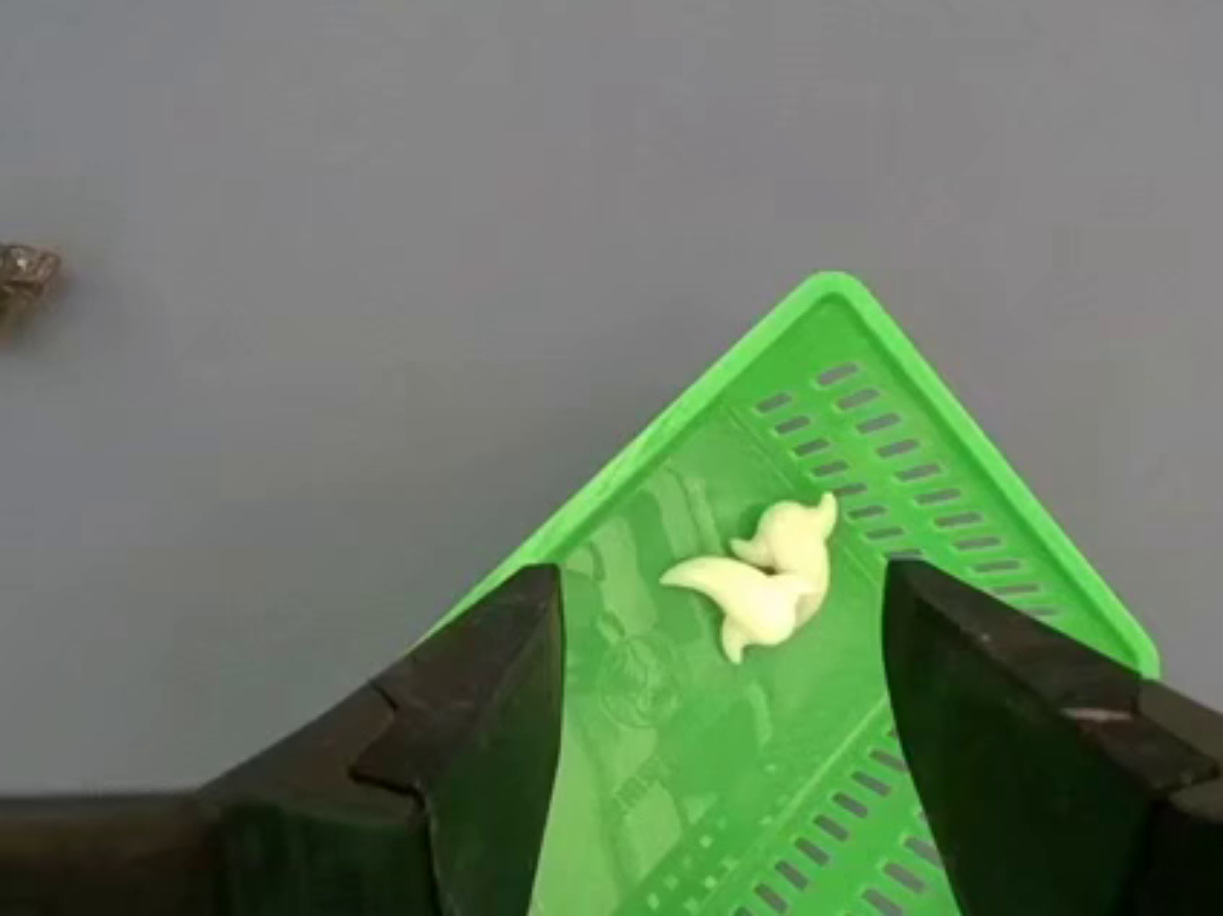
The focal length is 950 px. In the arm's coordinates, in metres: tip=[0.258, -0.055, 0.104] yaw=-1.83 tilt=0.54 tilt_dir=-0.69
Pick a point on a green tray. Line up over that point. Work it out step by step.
Green tray: pixel (701, 767)
Going straight down, the gripper lands at: (559, 609)
Error right in the picture ~ 0.034 m
Error up in the picture ~ -0.037 m
Picture right, in the arm's axes = (cos(yaw), sin(yaw)) = (cos(-1.83), sin(-1.83)) = (-0.256, -0.967)
Picture up, in the arm's axes = (-sin(yaw), cos(yaw)) = (0.967, -0.256)
Move = error right * picture right + error up * picture up = 0.034 * (-0.256, -0.967) + (-0.037) * (0.967, -0.256) = (-0.044, -0.023) m
Goal = tip + move = (0.258, -0.055) + (-0.044, -0.023) = (0.214, -0.078) m
Distance to move = sqrt((-0.044)**2 + (-0.023)**2) = 0.050 m
Lined up before moving (within 0.02 m)? 0.050 >= 0.02, so no
